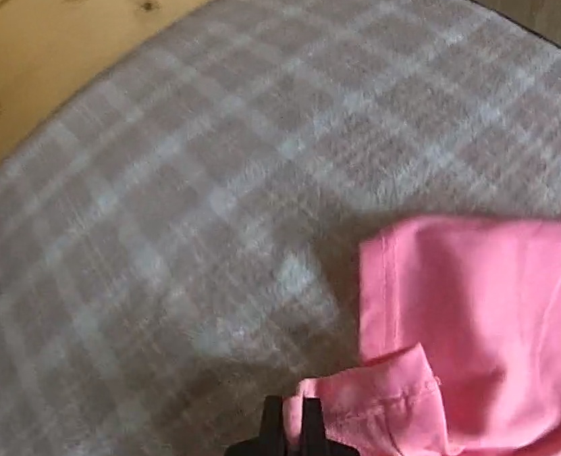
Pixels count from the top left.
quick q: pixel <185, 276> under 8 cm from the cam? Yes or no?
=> no
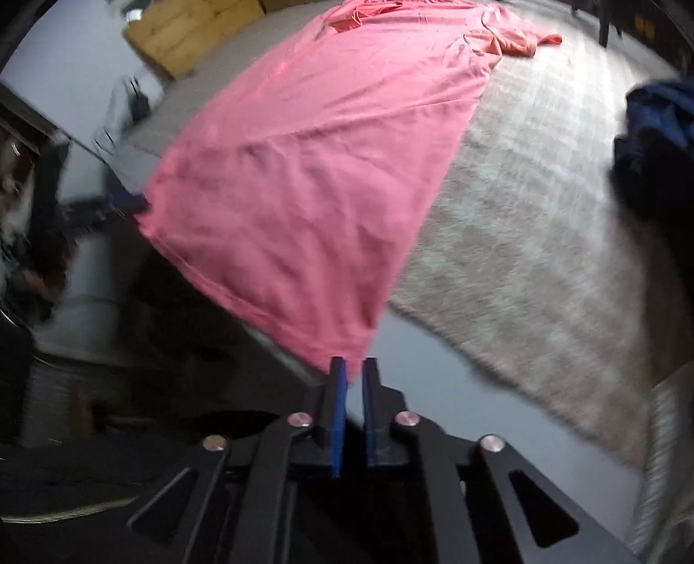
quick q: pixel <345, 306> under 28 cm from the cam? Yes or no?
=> yes
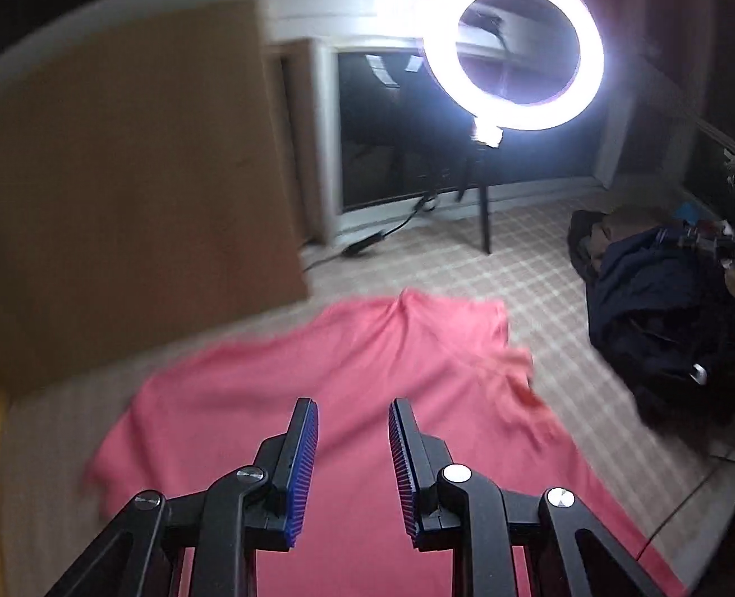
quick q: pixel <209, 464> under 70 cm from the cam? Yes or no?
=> yes
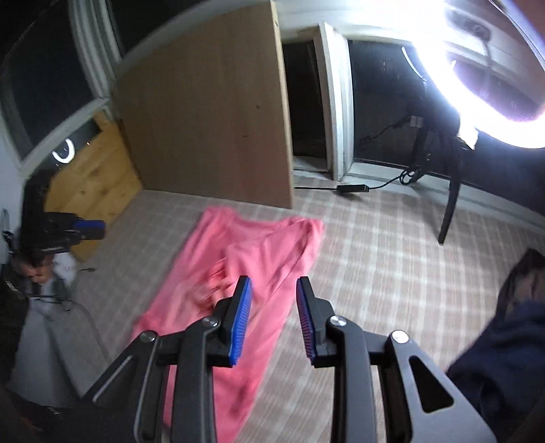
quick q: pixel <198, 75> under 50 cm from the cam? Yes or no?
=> yes
